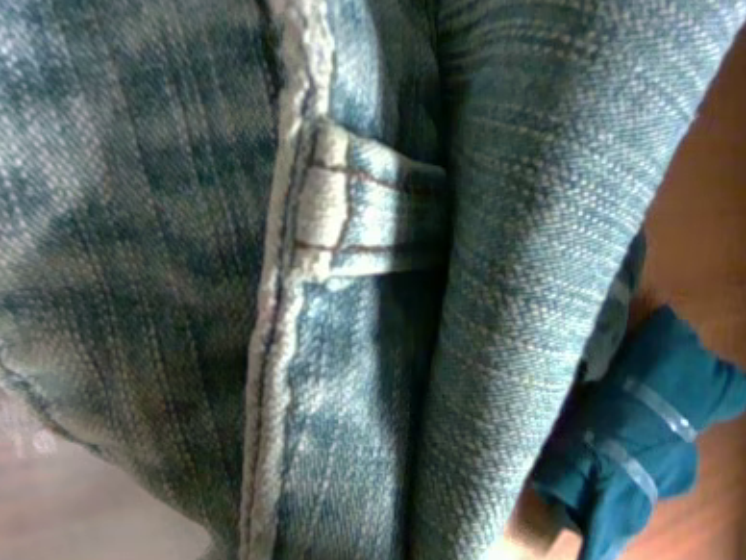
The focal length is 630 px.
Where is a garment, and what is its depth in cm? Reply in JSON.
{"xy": [621, 455], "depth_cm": 50.7}
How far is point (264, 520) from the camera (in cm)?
7.0
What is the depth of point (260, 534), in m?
0.070
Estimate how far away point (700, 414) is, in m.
0.529
